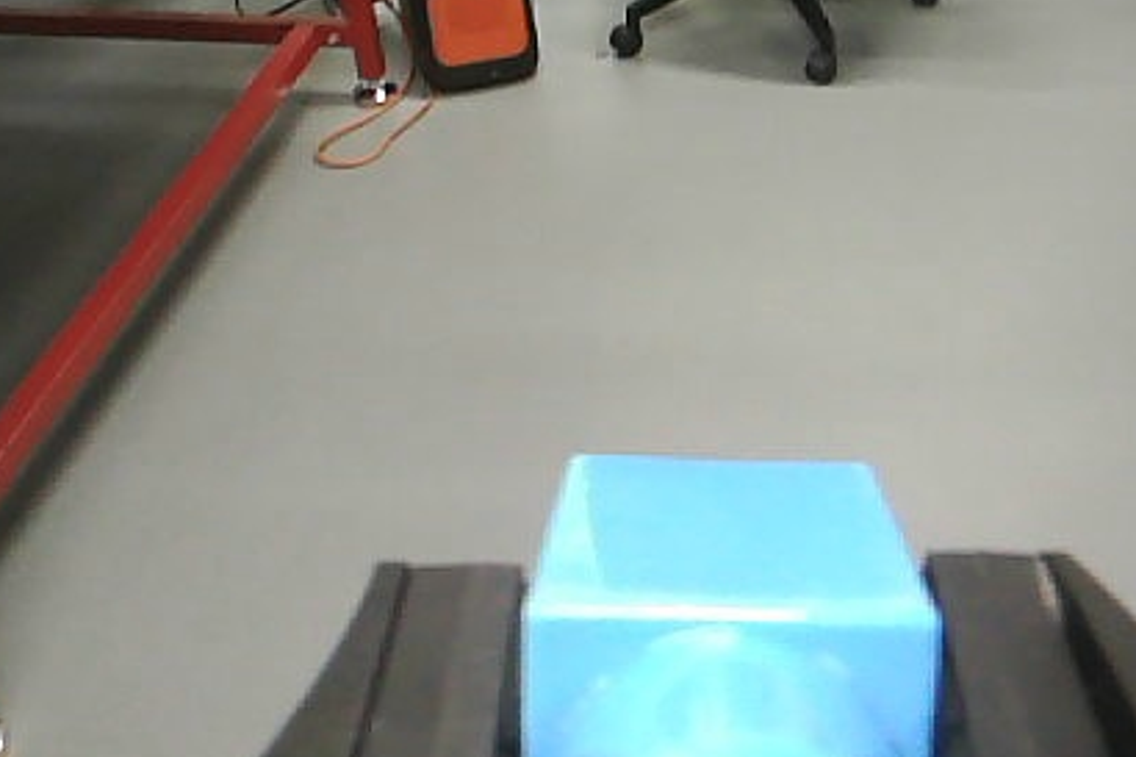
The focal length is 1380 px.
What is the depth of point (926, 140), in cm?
225.7
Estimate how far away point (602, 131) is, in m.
2.315
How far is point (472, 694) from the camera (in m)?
0.095
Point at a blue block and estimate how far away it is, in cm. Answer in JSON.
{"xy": [732, 622], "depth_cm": 9.6}
